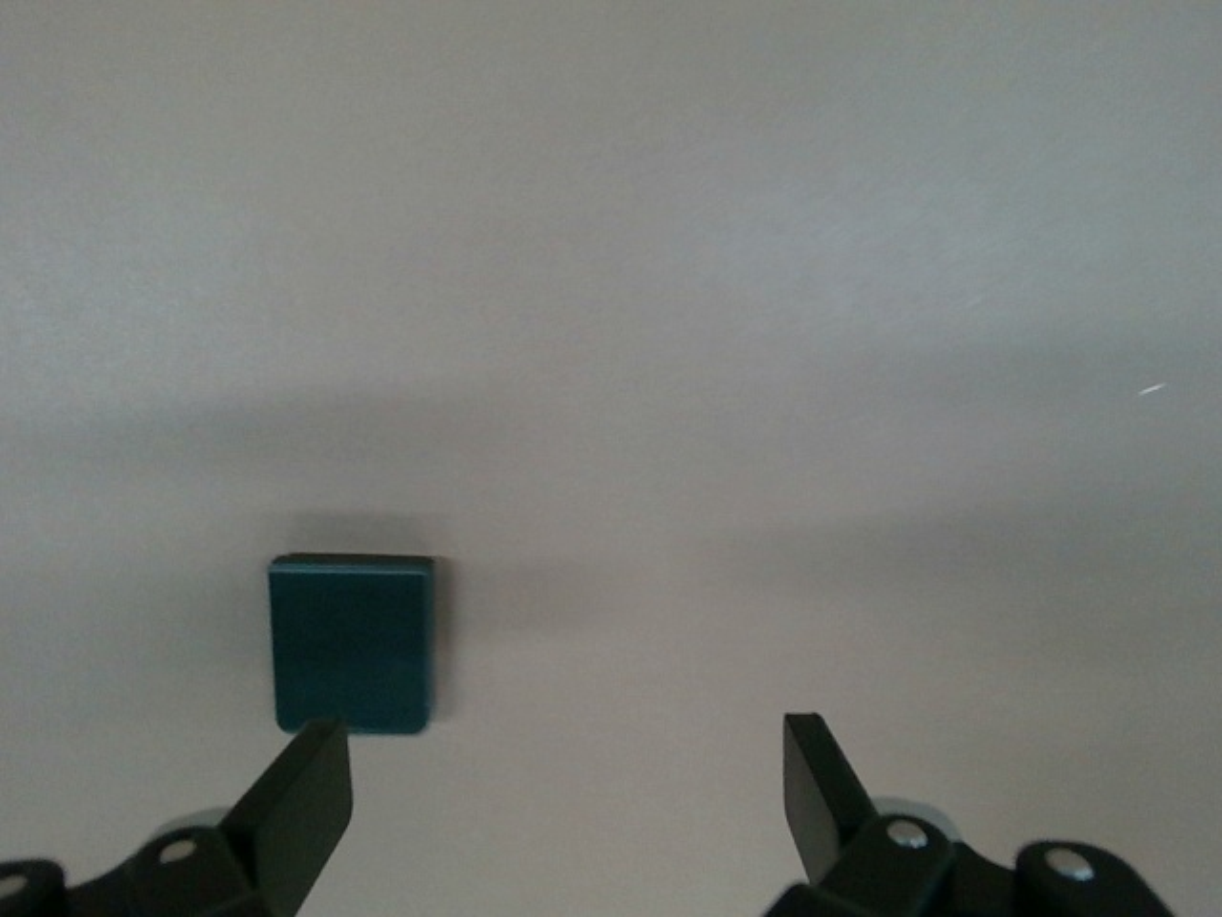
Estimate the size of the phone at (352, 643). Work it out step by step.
Physical span ≈ 8.5 cm
Edge pixels: (352, 554), (352, 732)
Span in pixels = 732 − 554 = 178 px
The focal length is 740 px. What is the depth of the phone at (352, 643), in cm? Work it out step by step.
Distance from the camera = focal length × physical span ÷ span in pixels = 740 × 8.5 ÷ 178 = 35.3 cm
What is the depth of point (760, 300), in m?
0.33
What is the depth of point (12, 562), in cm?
33.5
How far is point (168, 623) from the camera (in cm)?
34.3
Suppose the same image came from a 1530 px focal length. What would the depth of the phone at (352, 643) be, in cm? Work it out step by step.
Distance from the camera = focal length × physical span ÷ span in pixels = 1530 × 8.5 ÷ 178 = 73.1 cm
